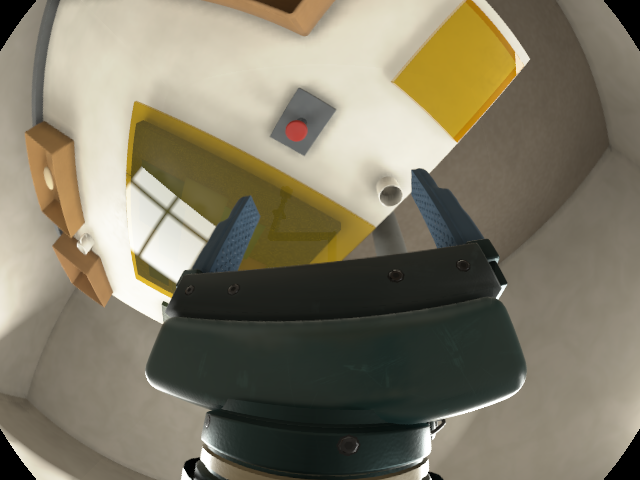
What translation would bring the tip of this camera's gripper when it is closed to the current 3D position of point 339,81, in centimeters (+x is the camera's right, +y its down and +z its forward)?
(3.6, -32.1, 26.2)

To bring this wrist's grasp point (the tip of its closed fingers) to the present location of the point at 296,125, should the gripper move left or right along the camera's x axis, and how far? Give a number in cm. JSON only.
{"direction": "left", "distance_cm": 5.3}

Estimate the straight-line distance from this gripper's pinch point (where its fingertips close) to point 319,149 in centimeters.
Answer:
42.4

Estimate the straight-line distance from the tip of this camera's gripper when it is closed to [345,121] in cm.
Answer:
41.2

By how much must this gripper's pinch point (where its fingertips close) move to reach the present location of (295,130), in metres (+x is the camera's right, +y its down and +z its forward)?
(-0.055, -0.183, 0.252)

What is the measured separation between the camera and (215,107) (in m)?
0.452

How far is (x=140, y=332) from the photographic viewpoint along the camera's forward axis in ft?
7.138

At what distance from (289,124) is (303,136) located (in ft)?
0.122

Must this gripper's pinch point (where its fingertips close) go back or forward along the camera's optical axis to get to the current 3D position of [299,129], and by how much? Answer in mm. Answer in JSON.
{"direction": "forward", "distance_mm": 250}

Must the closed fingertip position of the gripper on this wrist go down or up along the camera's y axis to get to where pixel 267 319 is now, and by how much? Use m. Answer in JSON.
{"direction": "down", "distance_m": 0.054}

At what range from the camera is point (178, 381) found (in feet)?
0.145

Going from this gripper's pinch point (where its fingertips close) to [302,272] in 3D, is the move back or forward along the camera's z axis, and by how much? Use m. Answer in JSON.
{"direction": "back", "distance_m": 0.081}

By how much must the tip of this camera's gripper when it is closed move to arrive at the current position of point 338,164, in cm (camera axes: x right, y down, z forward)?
(4.0, -16.2, 40.2)

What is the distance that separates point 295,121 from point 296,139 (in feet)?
0.123

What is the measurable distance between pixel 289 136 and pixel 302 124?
3.6cm

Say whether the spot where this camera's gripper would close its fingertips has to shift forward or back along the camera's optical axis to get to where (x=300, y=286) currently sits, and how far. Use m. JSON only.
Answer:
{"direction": "back", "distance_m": 0.085}

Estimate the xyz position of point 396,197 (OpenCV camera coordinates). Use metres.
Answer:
(0.205, -0.114, 0.569)

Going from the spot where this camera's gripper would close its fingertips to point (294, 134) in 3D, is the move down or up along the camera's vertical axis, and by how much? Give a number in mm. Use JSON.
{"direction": "up", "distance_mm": 176}

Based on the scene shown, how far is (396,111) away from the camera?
1.462 ft

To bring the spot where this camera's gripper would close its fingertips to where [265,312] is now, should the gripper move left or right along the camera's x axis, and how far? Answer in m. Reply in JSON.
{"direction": "left", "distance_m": 0.022}
